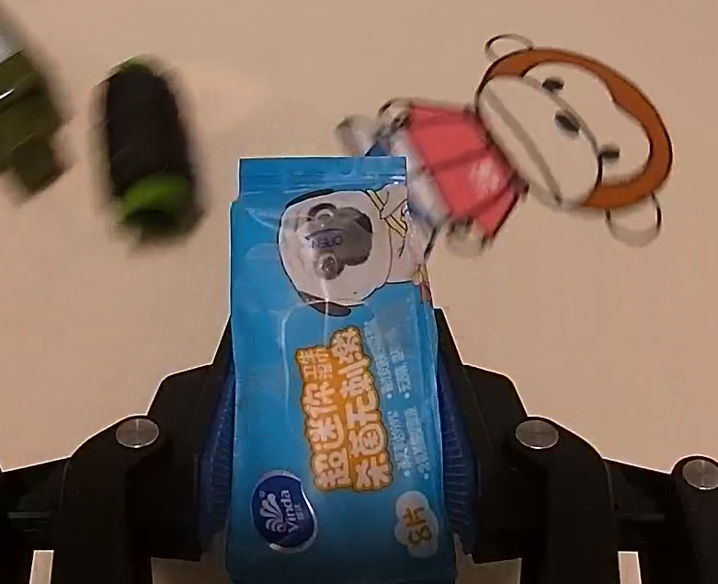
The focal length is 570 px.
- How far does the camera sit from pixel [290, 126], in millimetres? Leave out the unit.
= 170
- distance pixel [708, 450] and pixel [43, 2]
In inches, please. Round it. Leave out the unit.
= 11
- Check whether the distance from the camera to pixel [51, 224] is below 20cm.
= yes
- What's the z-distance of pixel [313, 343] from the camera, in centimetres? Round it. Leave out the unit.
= 10
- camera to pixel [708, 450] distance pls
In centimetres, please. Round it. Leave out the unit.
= 13
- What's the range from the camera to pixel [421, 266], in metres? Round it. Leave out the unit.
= 0.11
